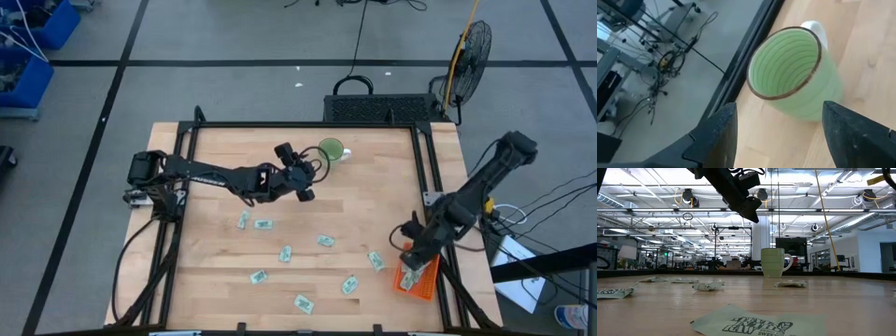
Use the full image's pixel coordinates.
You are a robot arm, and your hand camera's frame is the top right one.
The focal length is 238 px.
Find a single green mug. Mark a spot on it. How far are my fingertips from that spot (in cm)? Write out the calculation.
Where the fingertips would meet: at (778, 109), depth ≈ 11.0 cm
Single green mug: at (793, 74), depth ≈ 30.1 cm
Ahead = object depth − fingertip depth = 30.1 − 11.0 = 19.1 cm
Right of the fingertips ≈ 3.6 cm
Down from the fingertips ≈ -1.1 cm
Straight-line distance = √(ahead² + right² + down²) = √(19.1² + 3.6² + (-1.1)²) = 19.5 cm
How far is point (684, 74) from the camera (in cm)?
230.7
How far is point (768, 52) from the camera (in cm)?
27.9
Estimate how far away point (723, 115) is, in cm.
9.0
